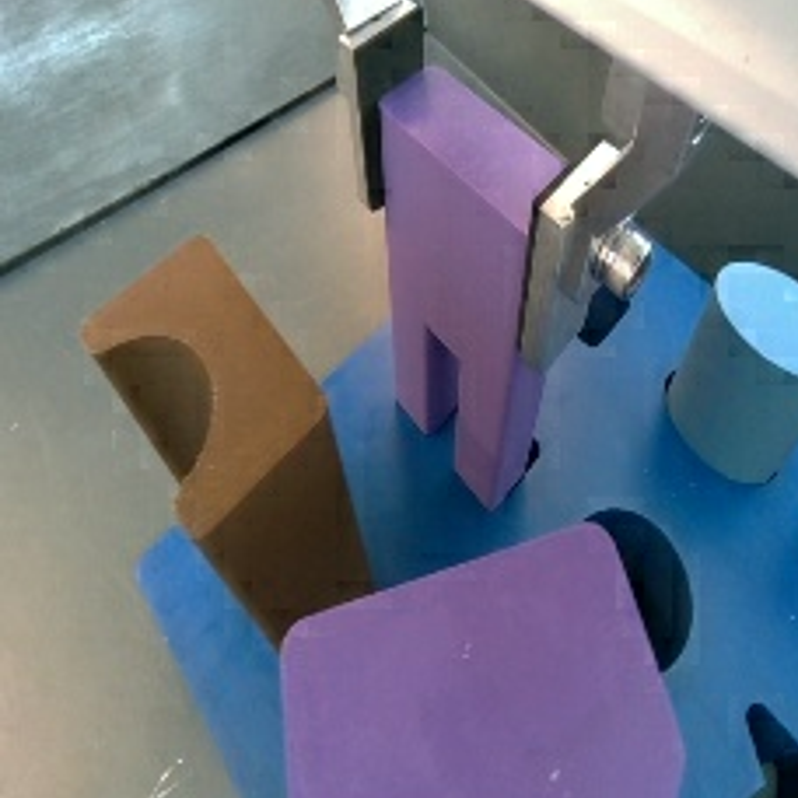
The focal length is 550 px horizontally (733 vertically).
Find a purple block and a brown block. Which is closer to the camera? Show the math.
Purple block: pixel (519, 677), depth ≈ 7.7 cm
Brown block: pixel (243, 428), depth ≈ 9.7 cm
Compare the depths: 7.7 < 9.7
Closer: purple block
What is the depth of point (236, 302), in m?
0.11
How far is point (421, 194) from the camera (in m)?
0.14
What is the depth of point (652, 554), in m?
0.20
